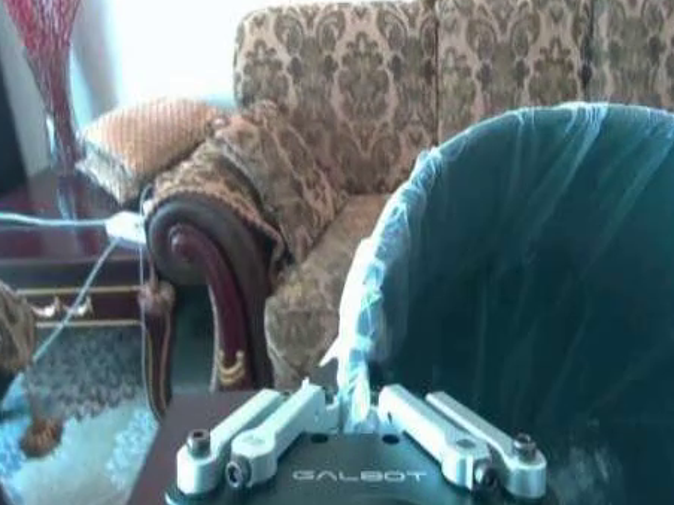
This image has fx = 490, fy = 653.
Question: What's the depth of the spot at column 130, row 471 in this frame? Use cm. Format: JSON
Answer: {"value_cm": 149.2}

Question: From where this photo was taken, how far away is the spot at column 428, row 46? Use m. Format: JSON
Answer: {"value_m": 1.721}

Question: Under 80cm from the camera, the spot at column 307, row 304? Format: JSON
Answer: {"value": false}

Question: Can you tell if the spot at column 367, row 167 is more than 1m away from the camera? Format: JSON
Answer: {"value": true}

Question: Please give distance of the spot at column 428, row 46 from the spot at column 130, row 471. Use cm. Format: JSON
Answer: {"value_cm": 144.7}

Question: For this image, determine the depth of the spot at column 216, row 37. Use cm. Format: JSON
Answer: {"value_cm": 200.9}

